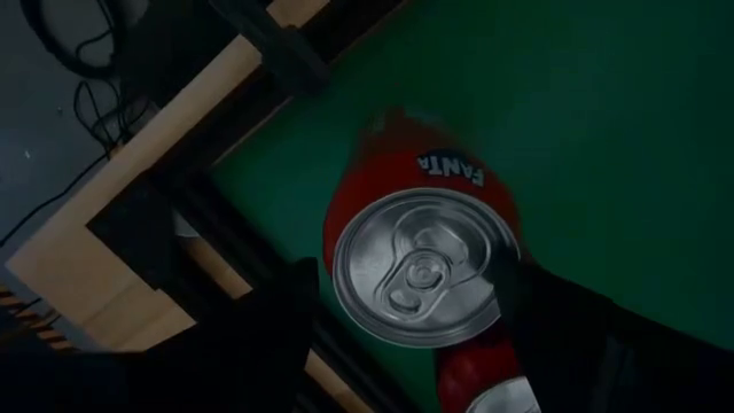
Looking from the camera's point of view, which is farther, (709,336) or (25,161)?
(25,161)

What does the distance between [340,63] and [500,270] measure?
15.5 centimetres

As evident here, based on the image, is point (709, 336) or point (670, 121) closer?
point (670, 121)

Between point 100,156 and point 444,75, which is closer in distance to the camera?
point 444,75

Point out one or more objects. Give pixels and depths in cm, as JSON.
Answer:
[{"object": "red can", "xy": [419, 264], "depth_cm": 10.8}]

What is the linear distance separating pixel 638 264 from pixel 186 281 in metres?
0.300

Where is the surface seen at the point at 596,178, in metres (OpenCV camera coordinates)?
(0.134, -0.019, 0.218)

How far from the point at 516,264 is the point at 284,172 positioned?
0.565 ft

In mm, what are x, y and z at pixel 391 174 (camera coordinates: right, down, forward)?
(6, -10, 108)

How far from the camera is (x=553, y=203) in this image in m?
0.226

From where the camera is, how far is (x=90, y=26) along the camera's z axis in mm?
1118

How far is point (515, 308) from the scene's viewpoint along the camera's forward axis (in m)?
0.093

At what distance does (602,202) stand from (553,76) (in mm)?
83

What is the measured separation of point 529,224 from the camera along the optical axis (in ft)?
0.765

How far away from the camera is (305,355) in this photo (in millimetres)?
92

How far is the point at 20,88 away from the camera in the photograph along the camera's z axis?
3.998ft

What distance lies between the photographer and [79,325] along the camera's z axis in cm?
30.2

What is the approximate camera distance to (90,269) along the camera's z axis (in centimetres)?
27.7
